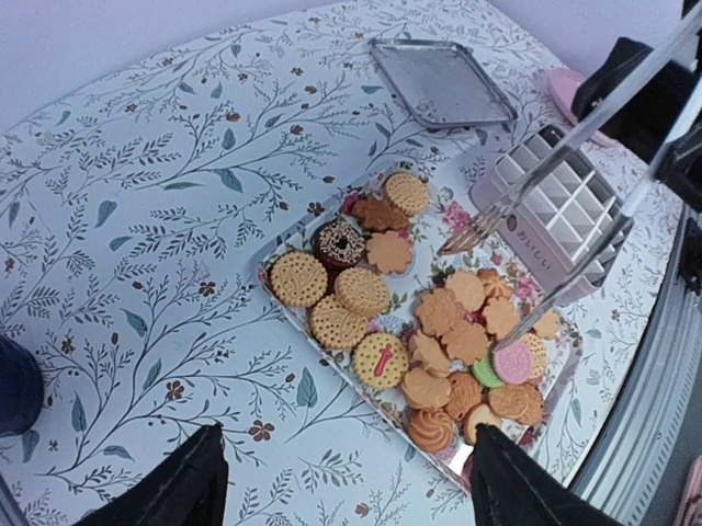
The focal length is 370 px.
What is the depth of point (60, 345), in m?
0.250
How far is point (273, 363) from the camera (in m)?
0.291
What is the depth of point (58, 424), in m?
0.224
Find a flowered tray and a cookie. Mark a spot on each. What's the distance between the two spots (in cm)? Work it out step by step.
Flowered tray: pixel (430, 229), depth ≈ 37.5 cm
Cookie: pixel (298, 276), depth ≈ 31.1 cm
Offset in the image plane ≈ 13.3 cm
Depth offset = 37.5 − 31.1 = 6.4 cm
Straight-line distance = √(offset in the image plane² + depth offset²) = √(13.3² + 6.4²) = 14.8 cm
